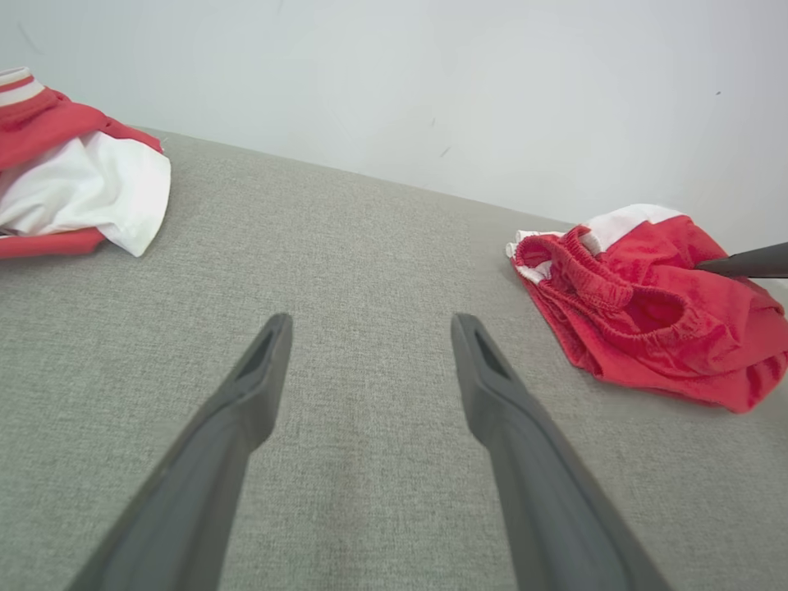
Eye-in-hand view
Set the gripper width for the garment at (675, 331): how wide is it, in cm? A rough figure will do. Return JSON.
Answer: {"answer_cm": 15}
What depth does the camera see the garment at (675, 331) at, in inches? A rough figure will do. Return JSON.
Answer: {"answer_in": 9}
